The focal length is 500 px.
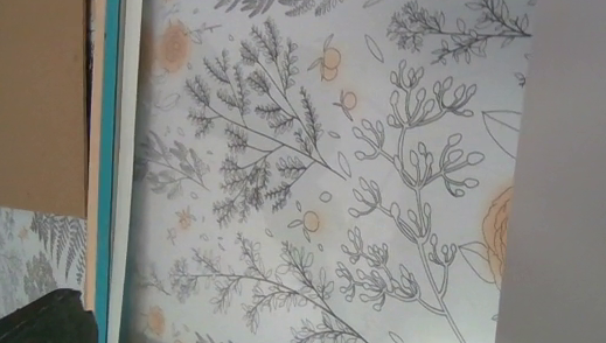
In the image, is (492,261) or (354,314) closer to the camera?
(492,261)

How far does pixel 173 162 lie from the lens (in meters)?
0.291

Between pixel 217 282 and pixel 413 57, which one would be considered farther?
pixel 217 282

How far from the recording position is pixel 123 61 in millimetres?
311

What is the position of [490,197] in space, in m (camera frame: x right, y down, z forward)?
(0.062, 0.009, 0.163)

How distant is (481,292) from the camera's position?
167 millimetres

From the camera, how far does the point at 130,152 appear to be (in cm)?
31.2

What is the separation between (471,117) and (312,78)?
75 millimetres

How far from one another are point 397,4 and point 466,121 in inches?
2.07

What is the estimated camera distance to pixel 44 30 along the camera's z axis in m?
0.404

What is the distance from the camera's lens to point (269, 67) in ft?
0.763

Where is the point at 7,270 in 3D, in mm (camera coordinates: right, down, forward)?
(-281, 93, 492)

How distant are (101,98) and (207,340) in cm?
15.7

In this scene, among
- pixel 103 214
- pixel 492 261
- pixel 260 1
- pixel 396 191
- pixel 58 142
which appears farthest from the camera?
pixel 58 142

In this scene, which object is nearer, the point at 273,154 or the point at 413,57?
the point at 413,57

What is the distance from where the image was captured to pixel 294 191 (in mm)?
225

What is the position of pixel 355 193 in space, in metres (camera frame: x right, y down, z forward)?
(0.021, 0.008, 0.202)

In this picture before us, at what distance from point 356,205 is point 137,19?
19.1 centimetres

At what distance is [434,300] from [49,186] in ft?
1.105

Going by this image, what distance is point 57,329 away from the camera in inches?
3.40

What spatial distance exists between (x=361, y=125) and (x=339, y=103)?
15 millimetres

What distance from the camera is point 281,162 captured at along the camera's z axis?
230 millimetres

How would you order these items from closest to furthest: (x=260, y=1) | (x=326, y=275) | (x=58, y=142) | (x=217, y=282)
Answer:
(x=326, y=275) < (x=260, y=1) < (x=217, y=282) < (x=58, y=142)
